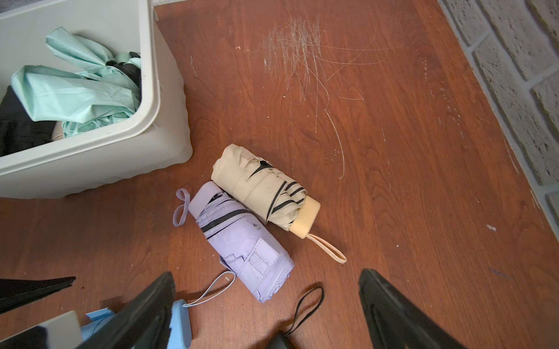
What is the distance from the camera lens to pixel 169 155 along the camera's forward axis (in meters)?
0.276

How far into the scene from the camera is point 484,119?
12.45 inches

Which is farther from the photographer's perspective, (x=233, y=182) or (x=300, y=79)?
(x=300, y=79)

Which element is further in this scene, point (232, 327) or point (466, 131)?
point (466, 131)

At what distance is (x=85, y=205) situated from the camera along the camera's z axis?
32.2 cm

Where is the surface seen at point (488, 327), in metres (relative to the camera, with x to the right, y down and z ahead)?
(0.264, 0.176, 0.238)

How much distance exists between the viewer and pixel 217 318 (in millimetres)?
261

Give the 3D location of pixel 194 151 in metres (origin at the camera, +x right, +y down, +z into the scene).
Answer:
(-0.131, -0.033, 0.334)

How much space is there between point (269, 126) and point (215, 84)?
135 millimetres

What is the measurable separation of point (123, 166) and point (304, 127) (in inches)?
10.78

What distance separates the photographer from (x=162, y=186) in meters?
0.320

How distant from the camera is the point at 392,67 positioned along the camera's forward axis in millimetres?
357

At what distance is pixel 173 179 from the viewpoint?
1.058 ft

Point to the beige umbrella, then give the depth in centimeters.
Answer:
(260, 187), 26.0 centimeters

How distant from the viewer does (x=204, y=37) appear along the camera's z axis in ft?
1.356

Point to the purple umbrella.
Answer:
[244, 241]

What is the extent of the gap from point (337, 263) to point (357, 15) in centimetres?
44.5

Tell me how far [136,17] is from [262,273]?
14.67 inches
